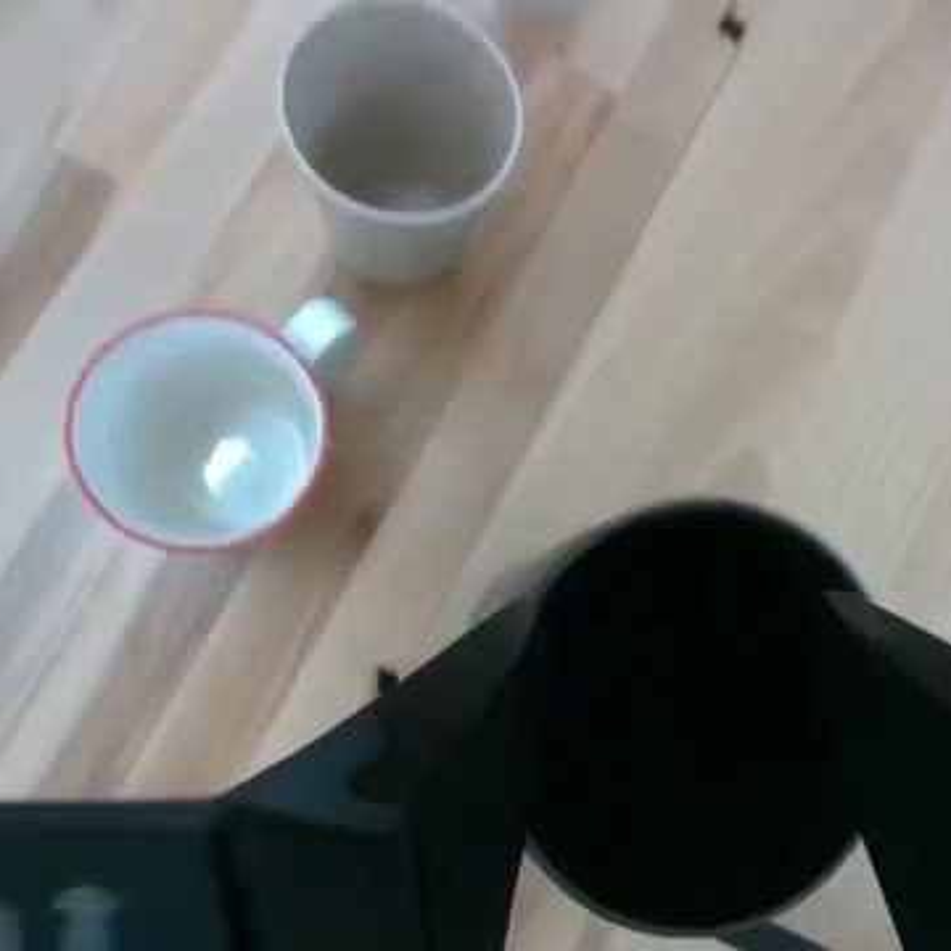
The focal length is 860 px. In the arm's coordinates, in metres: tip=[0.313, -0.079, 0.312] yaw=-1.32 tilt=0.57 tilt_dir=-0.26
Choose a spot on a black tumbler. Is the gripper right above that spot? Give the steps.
Black tumbler: pixel (690, 830)
Going straight down, the gripper lands at: (427, 614)
Error right in the picture ≈ 0.021 m
Error up in the picture ≈ -0.037 m
Picture right, in the arm's axes = (cos(yaw), sin(yaw)) = (cos(-1.32), sin(-1.32)) = (0.248, -0.969)
Picture up, in the arm's axes = (-sin(yaw), cos(yaw)) = (0.969, 0.248)
Move = error right × picture right + error up × picture up = 0.021 × (0.248, -0.969) + (-0.037) × (0.969, 0.248) = (-0.031, -0.030) m
New position = tip + move = (0.313, -0.079) + (-0.031, -0.030) = (0.282, -0.109) m
Length of the move = √((-0.031)² + (-0.030)²) = 0.043 m
Lined up (within 0.02 m)? 0.043 ≥ 0.02, so no
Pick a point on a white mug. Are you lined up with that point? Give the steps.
White mug: pixel (199, 421)
Going straight down, the gripper lands at: (427, 614)
Error right in the picture ≈ -0.091 m
Error up in the picture ≈ 0.069 m
Picture right, in the arm's axes = (cos(yaw), sin(yaw)) = (cos(-1.32), sin(-1.32)) = (0.248, -0.969)
Picture up, in the arm's axes = (-sin(yaw), cos(yaw)) = (0.969, 0.248)
Move = error right × picture right + error up × picture up = -0.091 × (0.248, -0.969) + 0.069 × (0.969, 0.248) = (0.044, 0.105) m
New position = tip + move = (0.313, -0.079) + (0.044, 0.105) = (0.357, 0.026) m
Length of the move = √(0.044² + 0.105²) = 0.114 m
Lined up (within 0.02 m)? 0.114 ≥ 0.02, so no
